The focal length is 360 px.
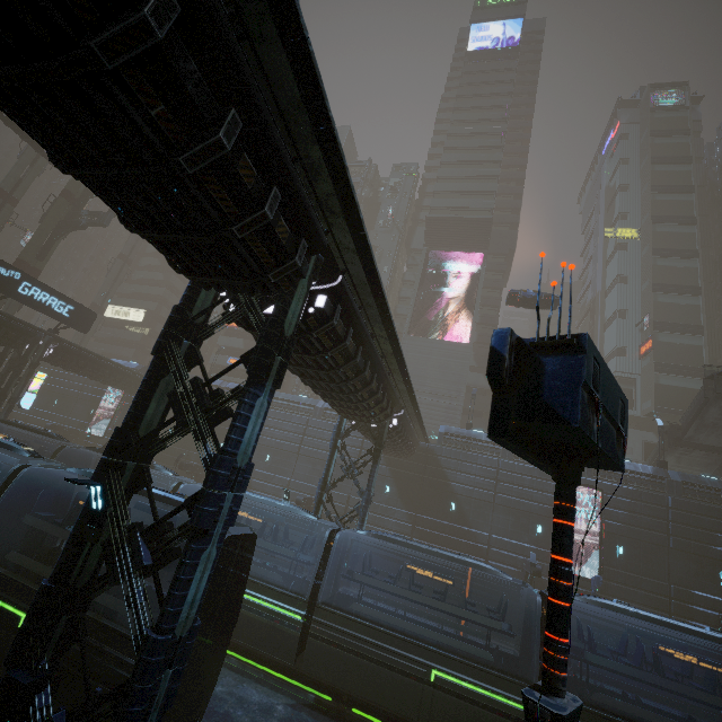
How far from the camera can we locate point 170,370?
316 inches

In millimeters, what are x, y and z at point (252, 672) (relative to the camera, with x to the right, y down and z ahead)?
(-4356, 12482, 14445)

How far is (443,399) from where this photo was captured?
4488cm

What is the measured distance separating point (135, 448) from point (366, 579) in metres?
10.7

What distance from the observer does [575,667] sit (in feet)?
44.7

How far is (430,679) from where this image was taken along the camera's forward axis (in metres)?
12.5

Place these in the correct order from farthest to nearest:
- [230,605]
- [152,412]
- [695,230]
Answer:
[695,230]
[230,605]
[152,412]

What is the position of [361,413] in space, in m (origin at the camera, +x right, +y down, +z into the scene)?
(0.03, 2.62, 18.03)

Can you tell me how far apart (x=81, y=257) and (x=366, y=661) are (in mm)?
93138

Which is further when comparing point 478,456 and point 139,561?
point 478,456

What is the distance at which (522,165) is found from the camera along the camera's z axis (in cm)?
5975

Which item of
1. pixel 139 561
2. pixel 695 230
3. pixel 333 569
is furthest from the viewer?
pixel 695 230

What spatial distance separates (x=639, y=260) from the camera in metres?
54.9

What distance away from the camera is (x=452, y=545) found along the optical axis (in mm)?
29062

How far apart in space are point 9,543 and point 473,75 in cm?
8074

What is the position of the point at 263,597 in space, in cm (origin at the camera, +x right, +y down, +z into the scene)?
(-396, 960, 1466)

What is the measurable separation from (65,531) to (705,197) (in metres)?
83.0

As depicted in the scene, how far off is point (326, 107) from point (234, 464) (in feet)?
21.3

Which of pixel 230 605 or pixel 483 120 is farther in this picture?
pixel 483 120

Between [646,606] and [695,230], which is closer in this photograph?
[646,606]

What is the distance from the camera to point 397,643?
43.0 feet

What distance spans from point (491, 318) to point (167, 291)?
5492cm

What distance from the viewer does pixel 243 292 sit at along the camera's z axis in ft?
27.0
